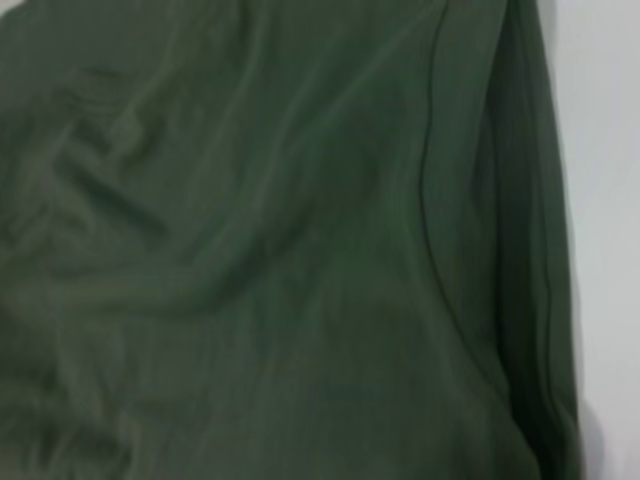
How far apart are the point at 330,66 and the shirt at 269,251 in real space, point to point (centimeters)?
Approximately 10.3 centimeters.
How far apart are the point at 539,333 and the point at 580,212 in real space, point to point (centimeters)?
Approximately 4.8 centimeters.
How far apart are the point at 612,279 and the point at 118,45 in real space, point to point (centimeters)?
Approximately 37.1 centimeters.
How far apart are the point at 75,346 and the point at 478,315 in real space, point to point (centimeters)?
Approximately 23.4 centimeters.
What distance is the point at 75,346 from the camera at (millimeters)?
The depth is 349 millimeters.
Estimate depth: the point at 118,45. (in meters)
Roughly 0.441 meters.
